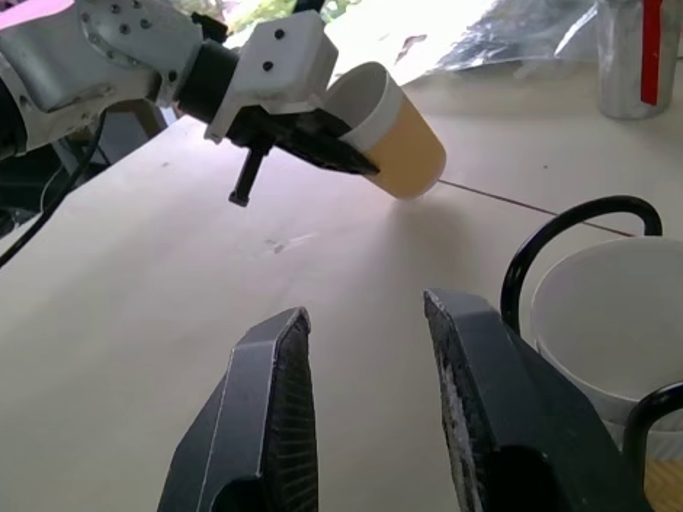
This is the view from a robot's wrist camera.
Of the spot at pixel (42,128) and the tapered paper cup seen at (391,136), the one with the larger depth is the tapered paper cup seen at (391,136).
A straight line from the tapered paper cup seen at (391,136) to the spot at pixel (42,128) would be 22cm long.
Given the spot at pixel (7,38) and the spot at pixel (47,319), the farther one from the lens is the spot at pixel (47,319).
The vector from the spot at pixel (131,175) to the spot at pixel (7,38) has a length of 39cm.
The segment joining the spot at pixel (172,249) and the spot at pixel (455,360) has a length of 46cm.
The real-world distance between the spot at pixel (390,294) and the spot at pixel (47,319) is approximately 30cm.
The depth at the spot at pixel (455,360) is 8cm.
The depth of the spot at pixel (390,294) is 39cm.
